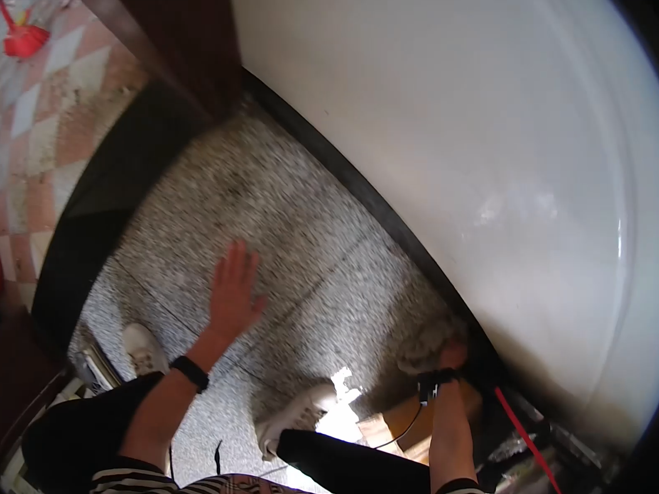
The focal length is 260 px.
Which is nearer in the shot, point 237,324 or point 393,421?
point 237,324

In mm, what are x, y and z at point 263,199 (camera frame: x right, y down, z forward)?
(-112, -83, 423)

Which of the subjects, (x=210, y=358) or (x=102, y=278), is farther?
(x=102, y=278)

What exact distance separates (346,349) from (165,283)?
394 millimetres

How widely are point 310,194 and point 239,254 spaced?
161mm

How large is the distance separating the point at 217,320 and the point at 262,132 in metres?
0.323

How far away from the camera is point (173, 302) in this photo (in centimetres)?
42.1

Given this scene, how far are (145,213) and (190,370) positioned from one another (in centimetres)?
29.1

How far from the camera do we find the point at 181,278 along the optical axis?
41.6cm

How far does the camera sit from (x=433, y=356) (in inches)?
20.33

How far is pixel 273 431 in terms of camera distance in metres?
0.446

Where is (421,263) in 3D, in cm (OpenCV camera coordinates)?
(19.6, 3.6, 51.7)

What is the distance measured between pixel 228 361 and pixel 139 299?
22.9 centimetres

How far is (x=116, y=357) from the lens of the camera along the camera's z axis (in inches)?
16.06

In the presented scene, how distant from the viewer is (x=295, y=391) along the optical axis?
514 millimetres

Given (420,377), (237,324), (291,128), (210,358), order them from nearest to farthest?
(210,358), (237,324), (291,128), (420,377)

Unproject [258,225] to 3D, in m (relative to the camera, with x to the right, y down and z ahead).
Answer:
(-0.122, -0.037, 0.430)

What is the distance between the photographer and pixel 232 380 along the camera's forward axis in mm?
479

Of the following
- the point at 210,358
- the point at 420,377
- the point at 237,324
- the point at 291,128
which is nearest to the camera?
the point at 210,358

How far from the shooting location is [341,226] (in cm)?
46.3

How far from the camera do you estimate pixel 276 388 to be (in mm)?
504

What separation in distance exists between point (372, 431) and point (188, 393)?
19.97 inches

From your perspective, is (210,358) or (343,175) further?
(343,175)
